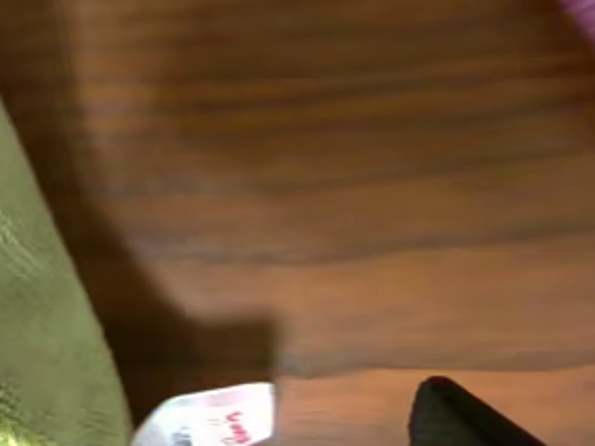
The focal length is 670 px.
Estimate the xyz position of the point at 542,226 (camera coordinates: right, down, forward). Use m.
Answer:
(0.052, 0.000, 0.159)

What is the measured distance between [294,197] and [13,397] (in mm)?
71

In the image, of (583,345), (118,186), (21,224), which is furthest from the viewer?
(583,345)

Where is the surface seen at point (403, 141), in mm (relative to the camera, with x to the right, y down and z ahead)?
(22, -18, 151)

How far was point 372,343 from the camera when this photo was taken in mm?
157

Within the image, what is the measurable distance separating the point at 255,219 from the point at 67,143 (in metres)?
0.04

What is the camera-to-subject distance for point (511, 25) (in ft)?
0.49

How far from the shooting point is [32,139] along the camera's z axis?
0.14 metres

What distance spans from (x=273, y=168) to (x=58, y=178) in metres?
0.05

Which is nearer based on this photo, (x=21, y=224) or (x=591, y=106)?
(x=21, y=224)

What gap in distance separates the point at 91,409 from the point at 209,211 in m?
0.05

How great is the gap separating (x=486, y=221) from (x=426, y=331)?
2.8 cm

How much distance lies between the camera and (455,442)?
87 mm

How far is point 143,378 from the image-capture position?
15.1cm

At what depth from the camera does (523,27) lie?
5.96 inches

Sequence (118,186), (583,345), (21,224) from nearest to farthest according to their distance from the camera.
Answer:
(21,224) → (118,186) → (583,345)

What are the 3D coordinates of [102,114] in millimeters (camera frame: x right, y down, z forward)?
(-43, -24, 141)

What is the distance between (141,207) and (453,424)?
0.08 meters

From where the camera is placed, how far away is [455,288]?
158 millimetres

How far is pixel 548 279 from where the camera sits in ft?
0.53

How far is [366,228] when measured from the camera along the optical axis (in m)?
0.15

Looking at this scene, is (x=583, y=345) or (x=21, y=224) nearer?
(x=21, y=224)
